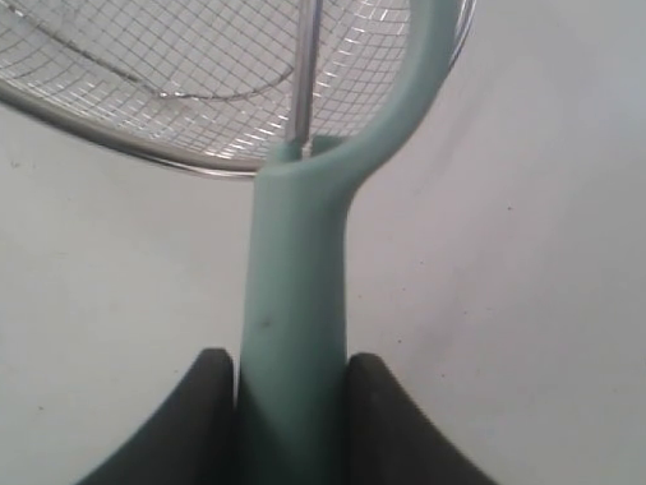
I'd like the distance from the camera to the surface at x=354, y=245.
Answer: Around 29.2 cm
I'd like the distance from the camera to the basket at x=141, y=147.
Answer: Around 20.2 cm
I'd like the distance from the camera to the surface at x=179, y=33.
Answer: Around 27.5 cm
I'd like the distance from the camera to the peeler at x=290, y=340.
Answer: Around 10.6 cm
I'd like the distance from the camera to the surface at x=535, y=331.
Answer: Around 31.7 cm
I'd like the distance from the camera to the surface at x=287, y=176.
Answer: Around 11.1 cm
